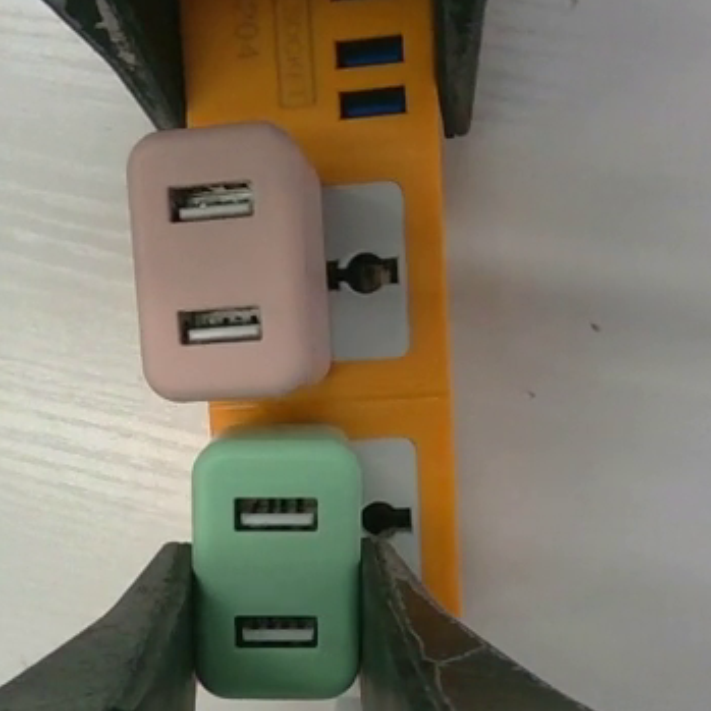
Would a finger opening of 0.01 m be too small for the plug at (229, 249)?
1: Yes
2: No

1

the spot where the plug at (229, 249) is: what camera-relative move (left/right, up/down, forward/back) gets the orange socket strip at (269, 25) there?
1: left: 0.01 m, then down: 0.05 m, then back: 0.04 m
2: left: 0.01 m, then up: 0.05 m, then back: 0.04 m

1

